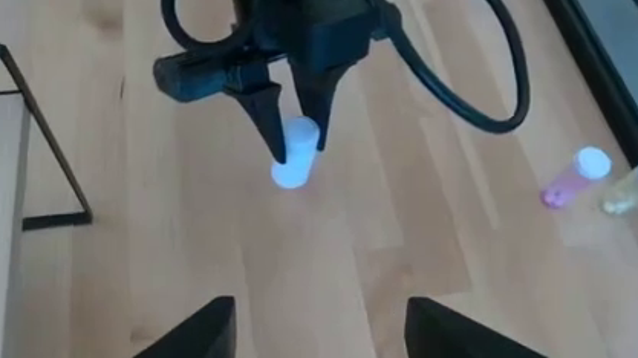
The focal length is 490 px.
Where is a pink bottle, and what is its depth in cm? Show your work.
Position in the image: (591, 167)
Edge pixels: (549, 206), (603, 152)
Span in the image = √((603 - 549)² + (206 - 152)²) = 76 px
True span ≈ 6.3 cm
Distance = focal length × true span / span in the image = 490 × 6.3 / 76 = 40.6 cm
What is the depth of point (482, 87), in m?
0.51
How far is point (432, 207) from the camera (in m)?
0.45
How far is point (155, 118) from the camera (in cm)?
47.2
